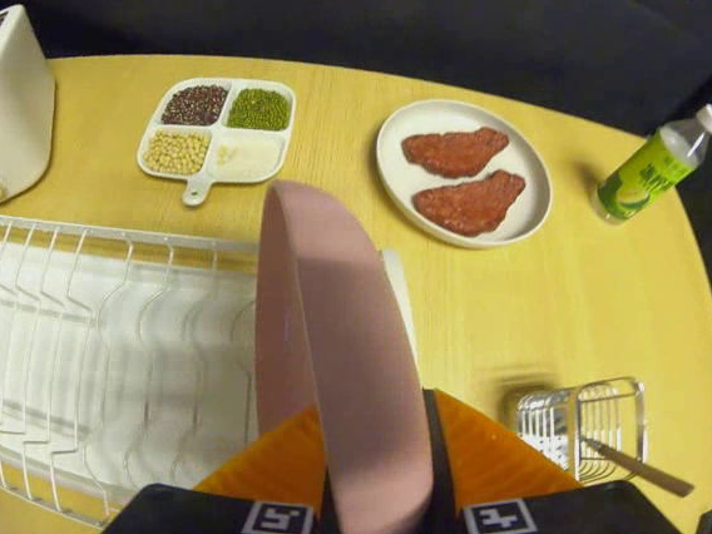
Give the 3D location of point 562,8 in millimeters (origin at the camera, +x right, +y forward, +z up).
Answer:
(293, 427, 430)

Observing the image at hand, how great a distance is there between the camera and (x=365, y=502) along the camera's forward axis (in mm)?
78

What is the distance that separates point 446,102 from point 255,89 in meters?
0.216

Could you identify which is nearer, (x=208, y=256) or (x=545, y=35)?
(x=208, y=256)

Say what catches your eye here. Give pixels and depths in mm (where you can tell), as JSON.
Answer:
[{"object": "brown-handled spoon", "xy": [642, 470]}, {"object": "white wire dish rack", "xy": [70, 359]}, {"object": "green bottle", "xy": [657, 166], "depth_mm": 332}, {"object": "pink plate", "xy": [334, 321], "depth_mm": 103}, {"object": "wooden table", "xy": [584, 308], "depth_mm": 362}, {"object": "small white wire basket", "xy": [584, 424]}]

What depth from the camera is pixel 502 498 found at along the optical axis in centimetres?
7.5

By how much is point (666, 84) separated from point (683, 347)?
2.012 feet

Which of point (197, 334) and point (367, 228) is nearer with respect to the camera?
point (197, 334)

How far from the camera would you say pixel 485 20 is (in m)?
0.462

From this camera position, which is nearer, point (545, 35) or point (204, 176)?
point (204, 176)

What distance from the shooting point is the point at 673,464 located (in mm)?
295

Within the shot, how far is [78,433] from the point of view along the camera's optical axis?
24.0 centimetres

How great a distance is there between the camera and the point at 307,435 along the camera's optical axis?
0.114 metres

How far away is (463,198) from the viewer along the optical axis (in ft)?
1.230

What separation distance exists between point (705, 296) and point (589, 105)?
1.558 feet

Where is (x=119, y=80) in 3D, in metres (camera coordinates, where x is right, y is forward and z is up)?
(-0.300, 0.396, 0.252)

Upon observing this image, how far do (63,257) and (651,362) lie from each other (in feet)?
1.911

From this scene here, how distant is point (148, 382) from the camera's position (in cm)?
26.9
